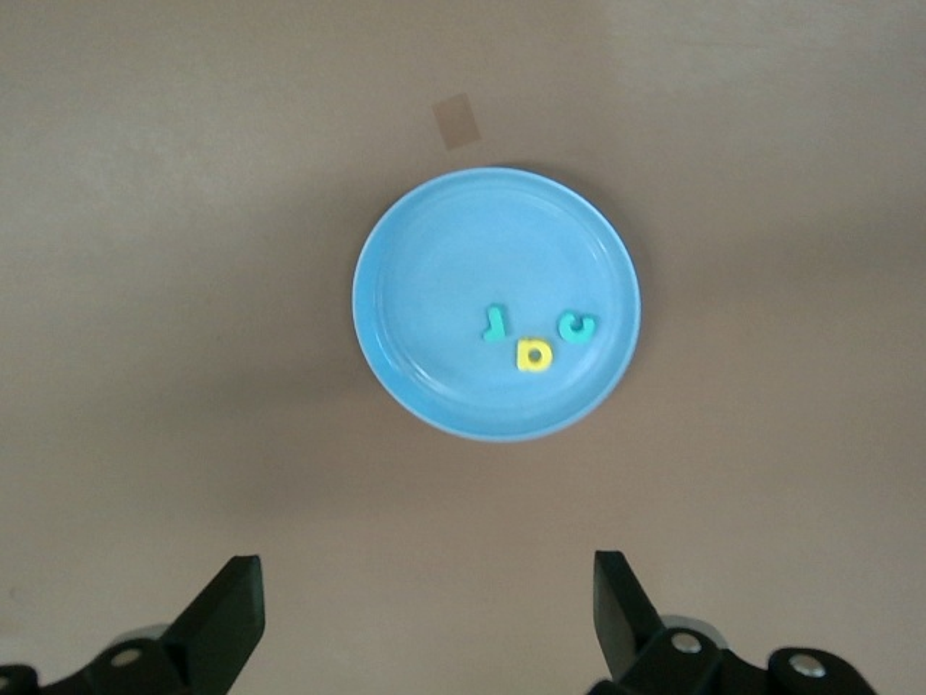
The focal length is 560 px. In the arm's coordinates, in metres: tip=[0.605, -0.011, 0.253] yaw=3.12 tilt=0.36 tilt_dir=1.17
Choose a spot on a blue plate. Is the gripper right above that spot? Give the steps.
Blue plate: at (497, 290)
Spot straight below the gripper: (502, 291)
Error right in the picture ≈ -0.004 m
Error up in the picture ≈ 0.001 m
Picture right, in the arm's axes = (cos(yaw), sin(yaw)) = (cos(3.12), sin(3.12)) = (-1.000, 0.022)
Picture up, in the arm's axes = (-sin(yaw), cos(yaw)) = (-0.022, -1.000)
Move = error right · picture right + error up · picture up = -0.004 · (-1.000, 0.022) + 0.001 · (-0.022, -1.000) = (0.004, -0.001) m
New position = tip + move = (0.605, -0.011) + (0.004, -0.001) = (0.609, -0.012) m
Distance to move = √(0.004² + (-0.001)²) = 0.004 m
Lined up (within 0.02 m)? 0.004 < 0.02, so yes
